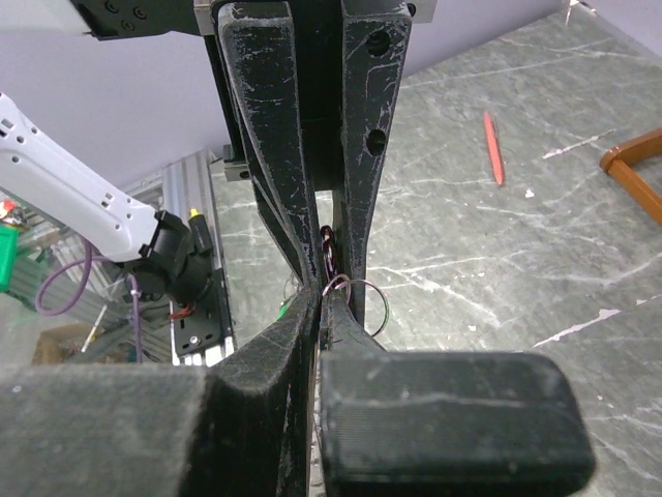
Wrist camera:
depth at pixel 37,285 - 0.714 metres
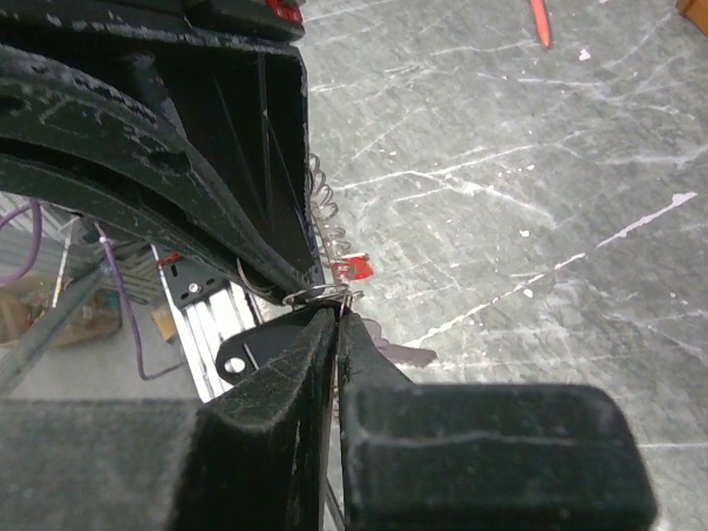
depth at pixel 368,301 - 0.475 metres
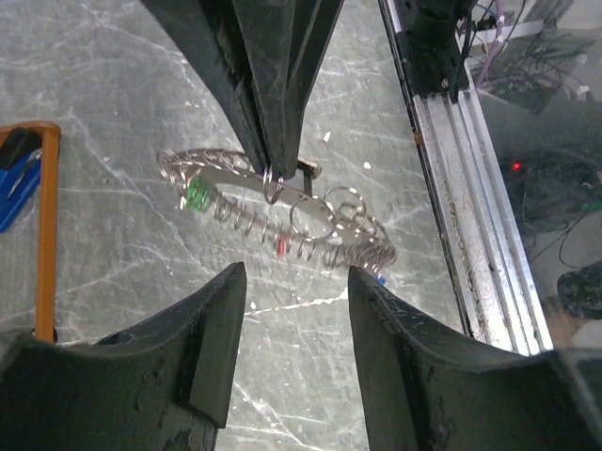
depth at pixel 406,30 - 0.543 metres
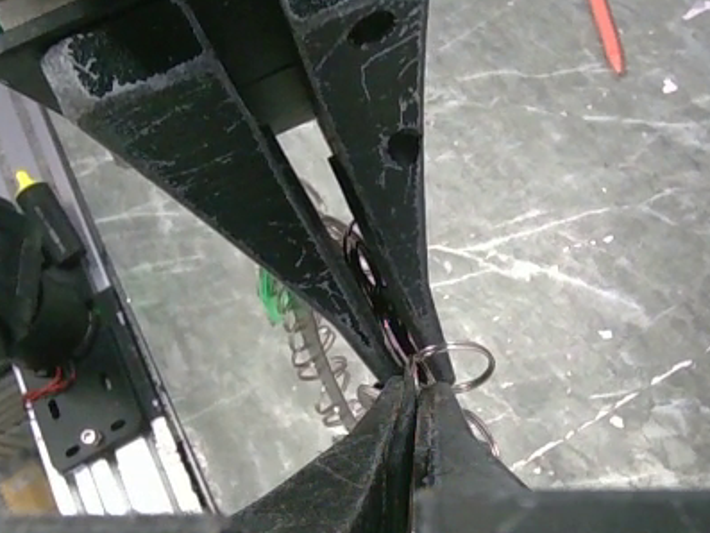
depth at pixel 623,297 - 0.459 metres
